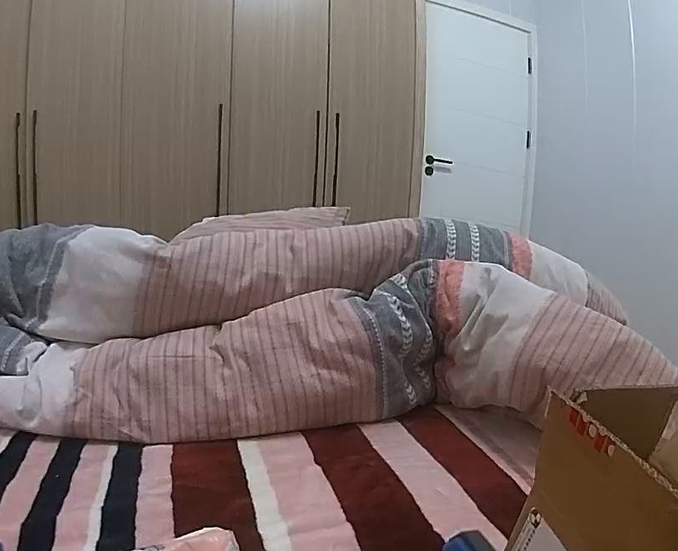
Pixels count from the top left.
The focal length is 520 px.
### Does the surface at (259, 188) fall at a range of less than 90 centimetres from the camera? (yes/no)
No.

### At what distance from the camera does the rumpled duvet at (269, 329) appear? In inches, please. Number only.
24.3

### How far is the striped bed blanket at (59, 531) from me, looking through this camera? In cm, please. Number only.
35.1

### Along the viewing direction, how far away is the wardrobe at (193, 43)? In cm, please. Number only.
197.8

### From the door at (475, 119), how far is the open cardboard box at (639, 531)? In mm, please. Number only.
3044

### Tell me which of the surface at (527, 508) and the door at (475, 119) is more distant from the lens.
door at (475, 119)

